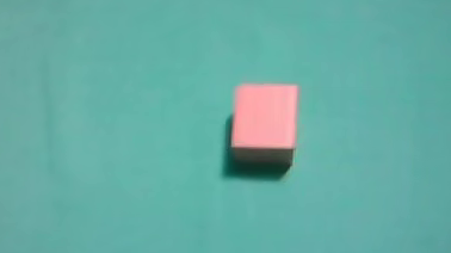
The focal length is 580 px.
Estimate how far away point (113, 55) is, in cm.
32.7
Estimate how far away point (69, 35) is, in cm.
33.3
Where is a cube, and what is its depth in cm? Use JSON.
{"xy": [264, 134], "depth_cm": 27.9}
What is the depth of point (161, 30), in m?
0.327
